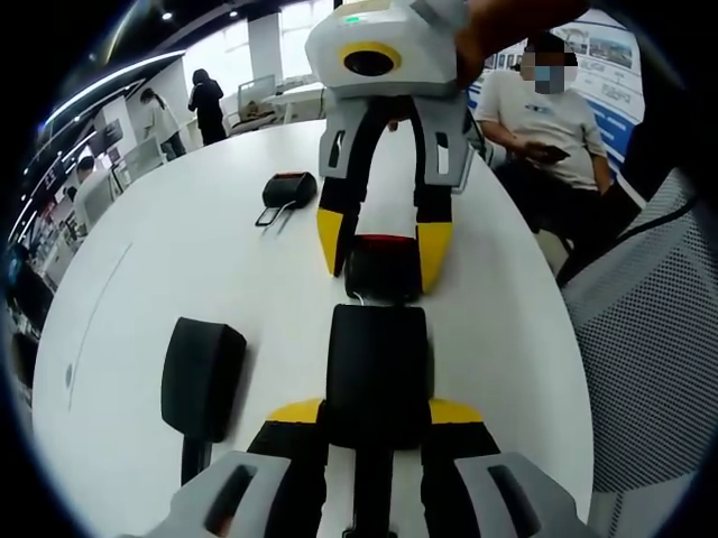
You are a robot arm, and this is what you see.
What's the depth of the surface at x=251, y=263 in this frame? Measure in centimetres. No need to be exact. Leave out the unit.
19
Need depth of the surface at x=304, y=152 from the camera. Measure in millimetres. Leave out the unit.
339
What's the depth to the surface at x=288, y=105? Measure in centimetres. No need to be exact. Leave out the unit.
142
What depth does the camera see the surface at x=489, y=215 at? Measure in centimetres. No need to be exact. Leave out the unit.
23
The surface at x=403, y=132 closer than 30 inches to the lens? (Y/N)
Y
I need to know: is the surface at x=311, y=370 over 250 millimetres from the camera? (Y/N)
N
